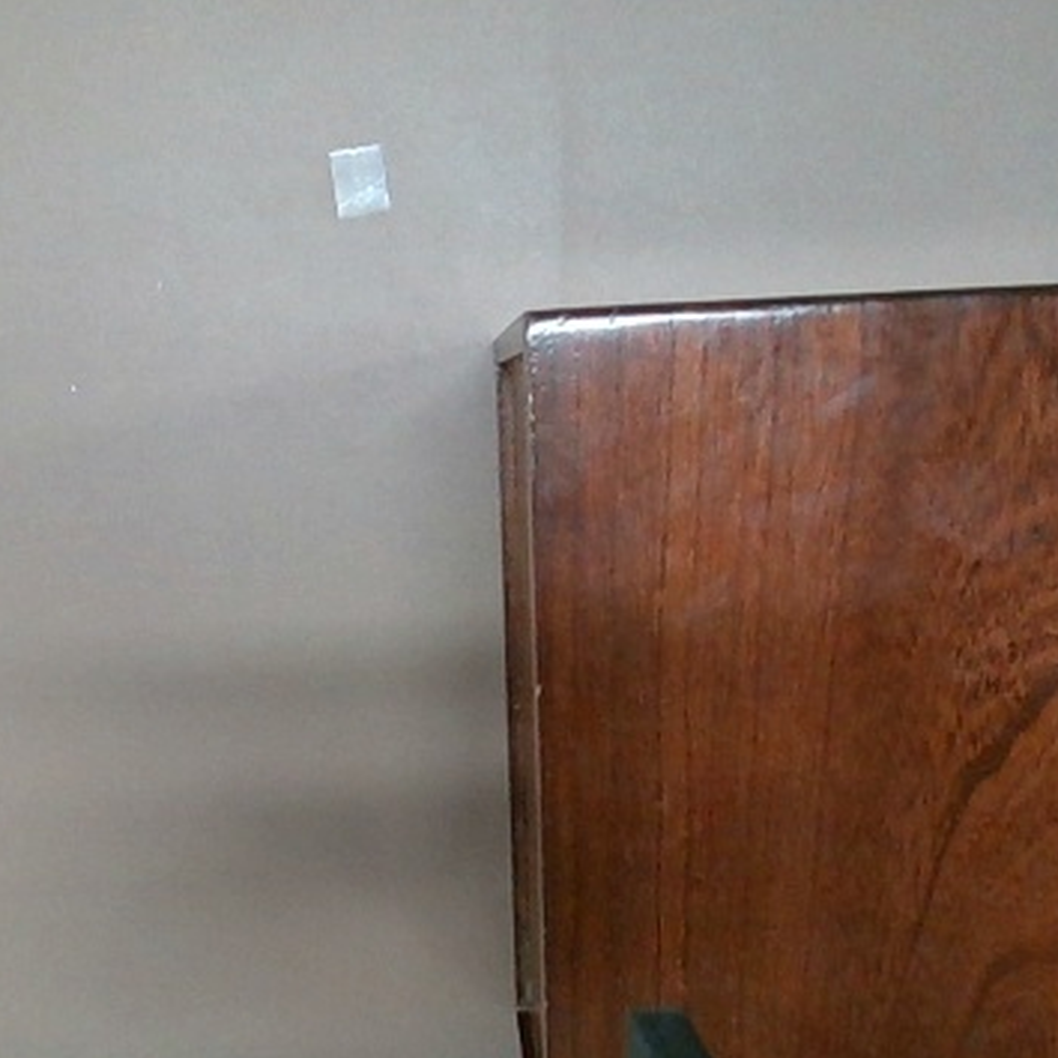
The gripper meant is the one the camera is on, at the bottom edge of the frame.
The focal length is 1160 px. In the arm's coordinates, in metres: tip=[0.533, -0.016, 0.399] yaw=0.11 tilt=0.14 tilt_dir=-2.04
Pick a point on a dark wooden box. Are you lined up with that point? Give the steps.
Dark wooden box: pixel (919, 769)
Going straight down, the gripper lands at: (399, 562)
Gap right in the image ≈ 0.168 m
Gap up in the image ≈ -0.030 m
Image right, in the arm's axes = (cos(yaw), sin(yaw)) = (cos(0.11), sin(0.11)) = (0.994, 0.110)
Image up, in the arm's axes = (-sin(yaw), cos(yaw)) = (-0.110, 0.994)
Move = gap right · image right + gap up · image up = 0.168 · (0.994, 0.110) + (-0.030) · (-0.110, 0.994) = (0.170, -0.011) m
Target = tip + move = (0.533, -0.016) + (0.170, -0.011) = (0.703, -0.027) m
Distance to move = √(0.170² + (-0.011)²) = 0.170 m
Lined up (within 0.02 m)? 0.170 ≥ 0.02, so no
